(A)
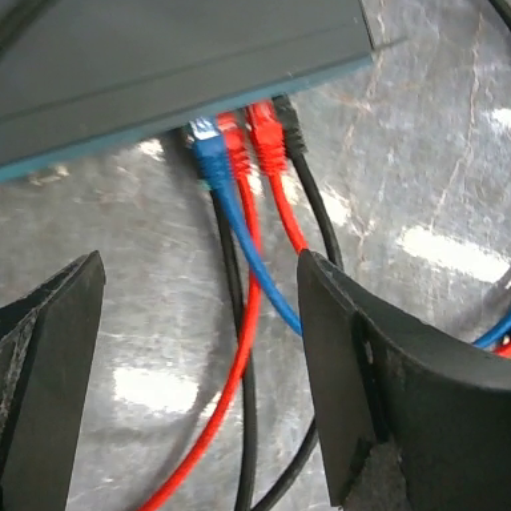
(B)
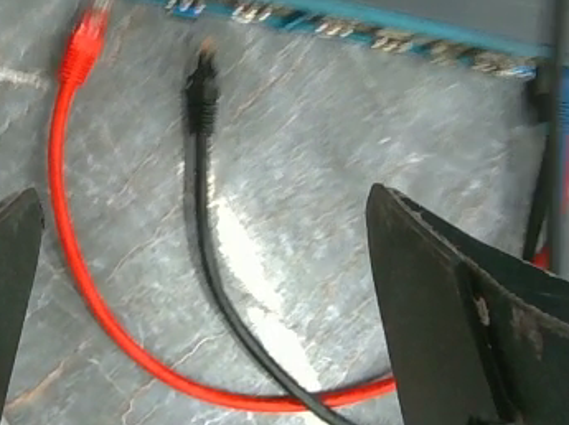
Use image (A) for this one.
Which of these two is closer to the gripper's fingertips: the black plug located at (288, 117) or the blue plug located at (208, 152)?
The blue plug.
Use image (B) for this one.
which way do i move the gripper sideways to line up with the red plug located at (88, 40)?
Left.
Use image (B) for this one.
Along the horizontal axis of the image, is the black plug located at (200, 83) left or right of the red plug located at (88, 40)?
Right.
